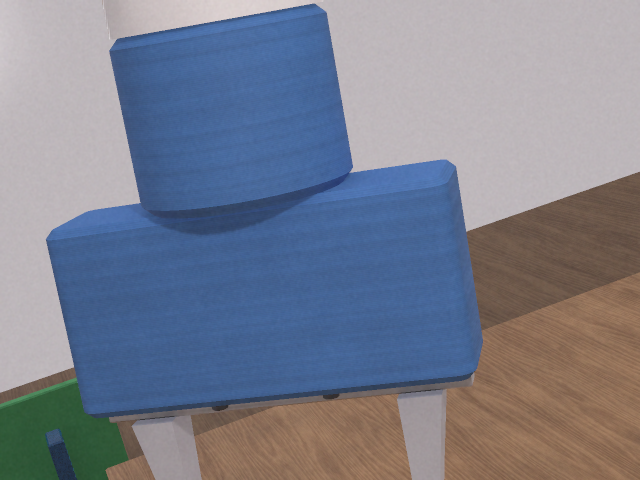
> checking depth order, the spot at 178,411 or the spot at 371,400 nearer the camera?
spot at 178,411
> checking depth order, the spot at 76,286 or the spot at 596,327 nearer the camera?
spot at 76,286
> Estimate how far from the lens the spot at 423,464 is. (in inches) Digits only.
14.2
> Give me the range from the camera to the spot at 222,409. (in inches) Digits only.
14.2
